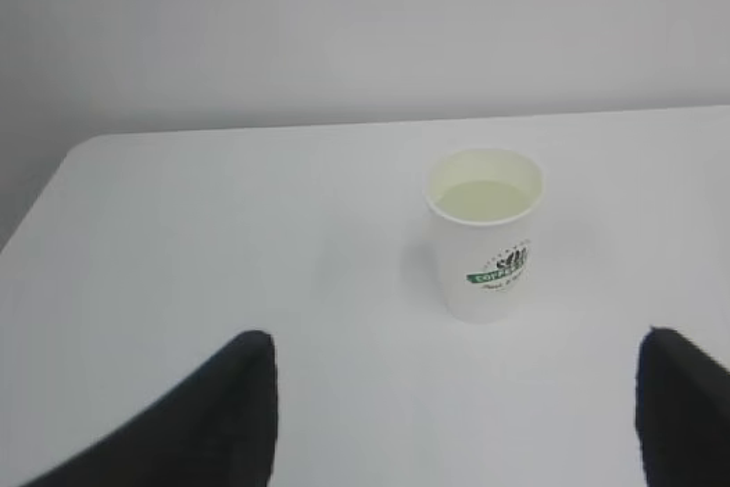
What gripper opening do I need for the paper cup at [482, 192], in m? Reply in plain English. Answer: The breadth of the paper cup at [482, 192] is about 0.065 meters.
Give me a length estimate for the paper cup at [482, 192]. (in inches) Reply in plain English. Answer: The length of the paper cup at [482, 192] is about 4.9 inches.
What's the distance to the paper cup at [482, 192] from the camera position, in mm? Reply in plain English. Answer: The distance from the camera to the paper cup at [482, 192] is 494 millimeters.
